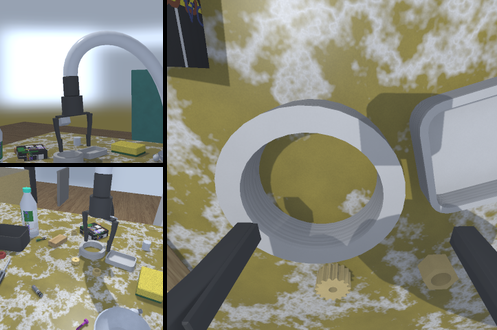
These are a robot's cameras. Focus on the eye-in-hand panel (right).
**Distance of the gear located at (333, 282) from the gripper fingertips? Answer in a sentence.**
The gear located at (333, 282) is 84 millimetres away.

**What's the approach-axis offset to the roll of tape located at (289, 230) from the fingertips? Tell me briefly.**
Something like 26 millimetres.

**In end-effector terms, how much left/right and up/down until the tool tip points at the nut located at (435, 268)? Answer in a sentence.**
Correction is 62 millimetres to the right and 67 millimetres down.

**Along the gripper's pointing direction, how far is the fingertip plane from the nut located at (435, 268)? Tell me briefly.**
Still 33 millimetres.

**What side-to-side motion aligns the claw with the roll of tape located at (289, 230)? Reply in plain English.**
44 millimetres to the left to line up with the roll of tape located at (289, 230).

